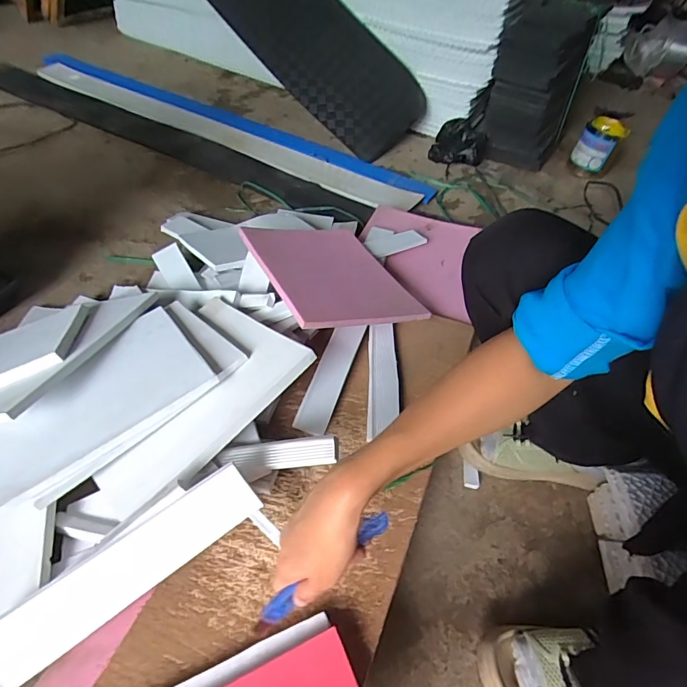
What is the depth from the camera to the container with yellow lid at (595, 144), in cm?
127.7
